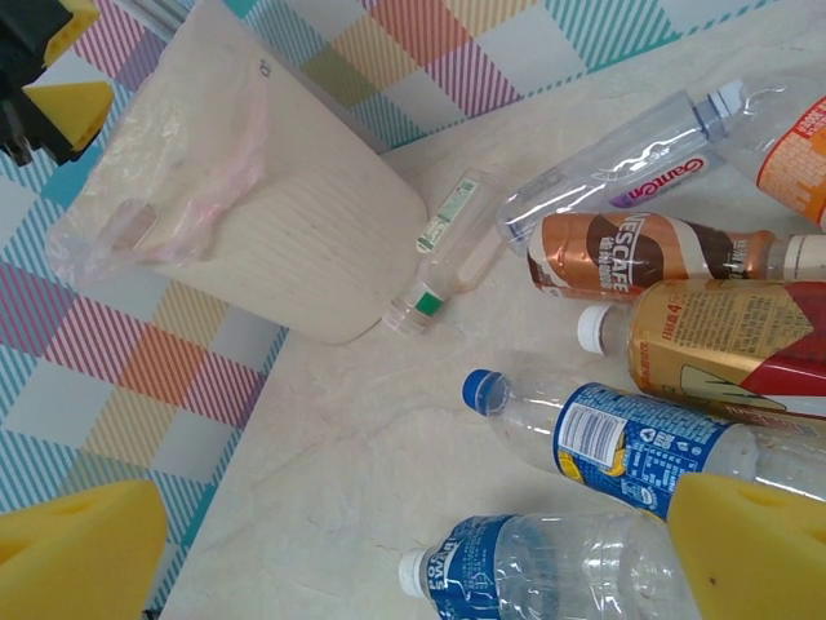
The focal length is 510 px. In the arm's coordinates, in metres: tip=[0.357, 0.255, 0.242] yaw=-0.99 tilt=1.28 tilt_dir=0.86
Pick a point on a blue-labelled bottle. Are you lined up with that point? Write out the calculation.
Blue-labelled bottle: at (624, 444)
Where the gripper would land, going straight down: below the picture
Gap right in the picture: about -0.017 m
Gap up in the picture: about 0.076 m
Picture right, in the arm's axes = (cos(yaw), sin(yaw)) = (cos(-0.99), sin(-0.99)) = (0.549, -0.836)
Picture up, in the arm's axes = (-sin(yaw), cos(yaw)) = (0.836, 0.549)
Move = gap right * picture right + gap up * picture up = -0.017 * (0.549, -0.836) + 0.076 * (0.836, 0.549) = (0.054, 0.056) m
New position = tip + move = (0.357, 0.255) + (0.054, 0.056) = (0.411, 0.311) m
Length of the move = sqrt(0.054^2 + 0.056^2) = 0.078 m
Lined up (within 0.02 m)? 0.078 >= 0.02, so no
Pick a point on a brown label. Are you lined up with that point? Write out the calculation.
Brown label: at (584, 255)
Where the gripper would land, going straight down: below the picture
Gap right in the picture: about -0.006 m
Gap up in the picture: about 0.200 m
Picture right, in the arm's axes = (cos(yaw), sin(yaw)) = (cos(-0.99), sin(-0.99)) = (0.549, -0.836)
Picture up, in the arm's axes = (-sin(yaw), cos(yaw)) = (0.836, 0.549)
Move = gap right * picture right + gap up * picture up = -0.006 * (0.549, -0.836) + 0.200 * (0.836, 0.549) = (0.164, 0.115) m
New position = tip + move = (0.357, 0.255) + (0.164, 0.115) = (0.521, 0.370) m
Length of the move = sqrt(0.164^2 + 0.115^2) = 0.200 m
Lined up (within 0.02 m)? 0.200 >= 0.02, so no
